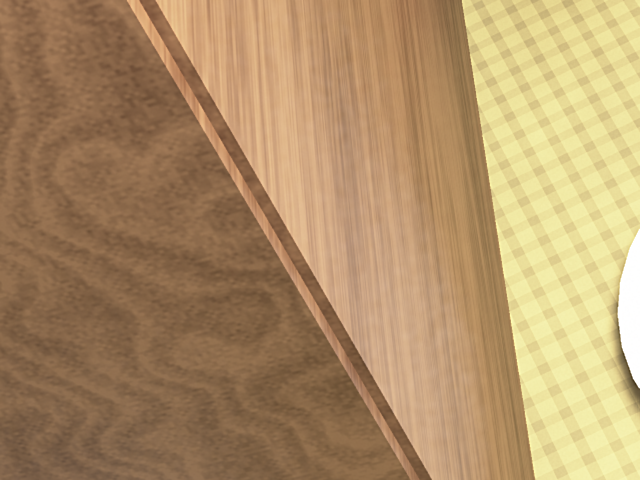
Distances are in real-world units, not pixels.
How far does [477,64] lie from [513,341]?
163 millimetres

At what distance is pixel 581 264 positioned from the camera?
900 mm

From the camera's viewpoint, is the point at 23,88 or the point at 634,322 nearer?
the point at 23,88

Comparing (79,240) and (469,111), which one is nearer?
(79,240)

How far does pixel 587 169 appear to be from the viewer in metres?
0.93

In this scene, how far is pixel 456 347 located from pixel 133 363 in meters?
0.20

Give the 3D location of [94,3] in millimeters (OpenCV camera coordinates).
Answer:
(-50, -53, 470)

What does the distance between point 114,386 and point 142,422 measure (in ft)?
0.06

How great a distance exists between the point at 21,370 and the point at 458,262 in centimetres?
26.4

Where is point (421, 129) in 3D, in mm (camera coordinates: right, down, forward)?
(38, -42, 798)

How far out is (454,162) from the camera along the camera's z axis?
2.811ft

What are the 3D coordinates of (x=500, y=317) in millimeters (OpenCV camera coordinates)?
(74, 32, 868)

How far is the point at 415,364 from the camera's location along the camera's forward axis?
665mm

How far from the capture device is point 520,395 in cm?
86.5

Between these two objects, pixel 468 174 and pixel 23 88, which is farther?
pixel 468 174

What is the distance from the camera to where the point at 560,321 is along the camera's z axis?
34.86 inches

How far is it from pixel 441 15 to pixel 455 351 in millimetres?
237

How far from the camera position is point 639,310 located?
85.5 centimetres

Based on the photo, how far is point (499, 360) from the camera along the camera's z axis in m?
0.83

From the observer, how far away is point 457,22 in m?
0.98

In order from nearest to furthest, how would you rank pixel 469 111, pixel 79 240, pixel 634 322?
pixel 79 240 < pixel 634 322 < pixel 469 111

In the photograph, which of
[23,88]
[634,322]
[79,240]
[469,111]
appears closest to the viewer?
[23,88]

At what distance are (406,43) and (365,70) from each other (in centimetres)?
10.5
